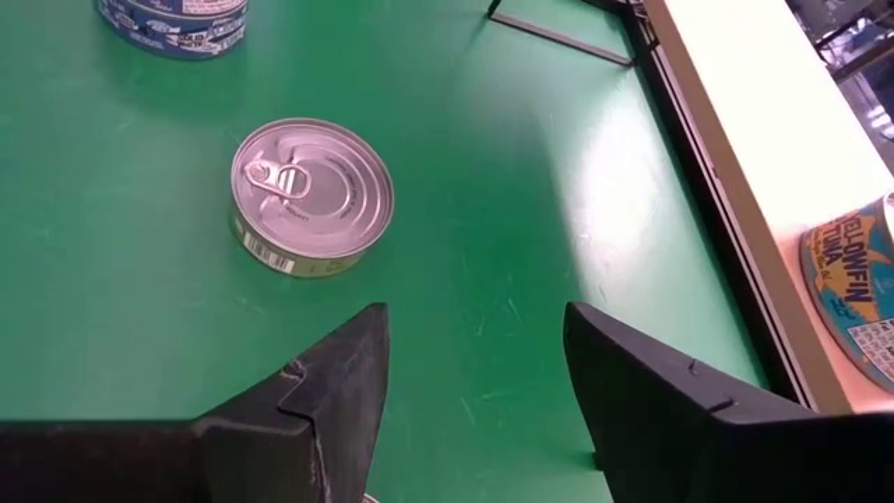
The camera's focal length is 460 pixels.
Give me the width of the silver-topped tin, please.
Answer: 8.3 cm.
